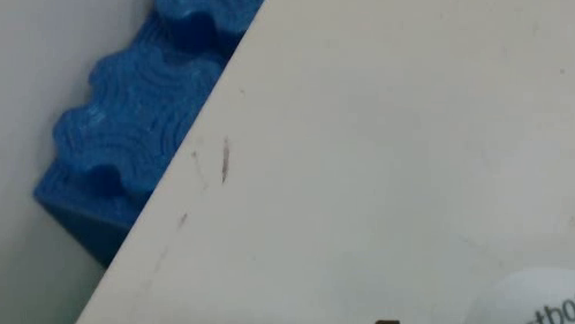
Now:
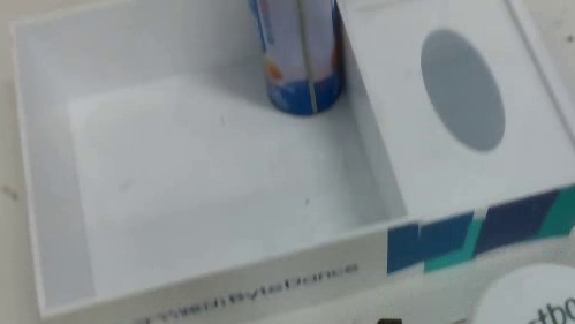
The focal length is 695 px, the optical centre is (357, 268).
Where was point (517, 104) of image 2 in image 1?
out of view
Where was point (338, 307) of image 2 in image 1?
out of view
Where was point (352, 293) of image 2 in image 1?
out of view
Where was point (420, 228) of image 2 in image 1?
out of view
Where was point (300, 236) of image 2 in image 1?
out of view
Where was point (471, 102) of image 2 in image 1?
out of view
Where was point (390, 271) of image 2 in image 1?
out of view
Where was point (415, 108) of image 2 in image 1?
out of view
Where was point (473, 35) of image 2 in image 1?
out of view
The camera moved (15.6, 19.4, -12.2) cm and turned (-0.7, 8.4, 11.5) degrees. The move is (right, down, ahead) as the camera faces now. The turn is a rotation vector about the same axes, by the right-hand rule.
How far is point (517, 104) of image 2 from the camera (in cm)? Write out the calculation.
In image 1: out of view, so can't triangulate
Depth by eye ≈ 39.6 cm
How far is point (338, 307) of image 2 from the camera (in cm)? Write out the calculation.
In image 1: out of view, so can't triangulate
Depth by eye ≈ 42.9 cm
